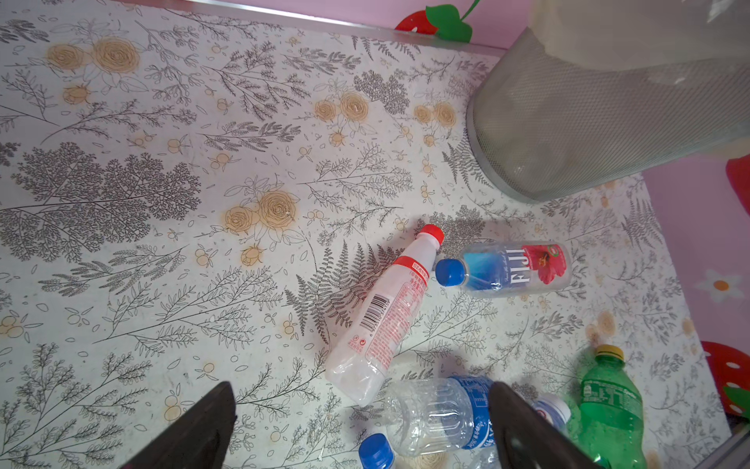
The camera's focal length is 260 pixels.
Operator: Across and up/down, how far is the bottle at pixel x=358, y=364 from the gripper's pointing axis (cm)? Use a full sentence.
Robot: To line the gripper up with the bottle at pixel x=358, y=364 in its own frame, it should move 0.7 centimeters left and 10.6 centimeters down.
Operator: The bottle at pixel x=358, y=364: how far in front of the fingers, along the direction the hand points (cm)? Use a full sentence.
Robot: The axial distance from the jaws to the bottle at pixel x=358, y=364 is 10.0 centimeters.
